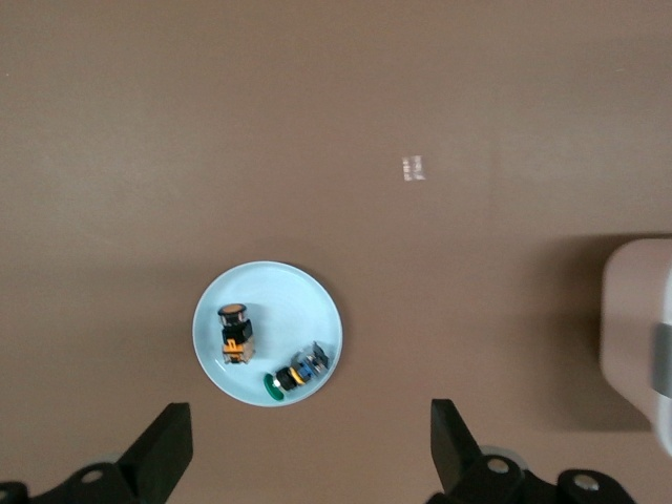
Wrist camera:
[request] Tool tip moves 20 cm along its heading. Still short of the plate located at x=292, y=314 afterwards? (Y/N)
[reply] Y.
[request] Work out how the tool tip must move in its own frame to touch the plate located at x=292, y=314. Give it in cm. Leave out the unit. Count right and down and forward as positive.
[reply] (-4.9, 4.2, 34.8)
